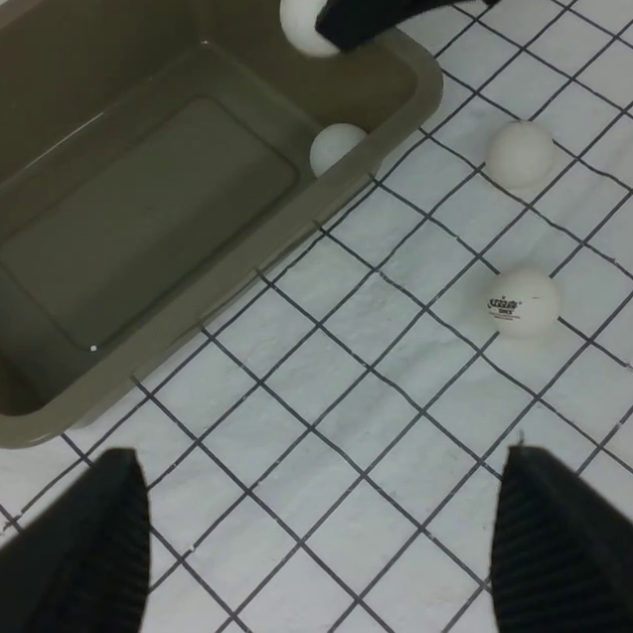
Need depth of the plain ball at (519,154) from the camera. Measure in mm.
543 millimetres
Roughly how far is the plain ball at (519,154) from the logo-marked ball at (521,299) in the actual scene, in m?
0.112 metres
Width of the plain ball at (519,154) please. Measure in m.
0.040 metres
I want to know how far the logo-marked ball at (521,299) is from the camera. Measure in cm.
47.4 centimetres
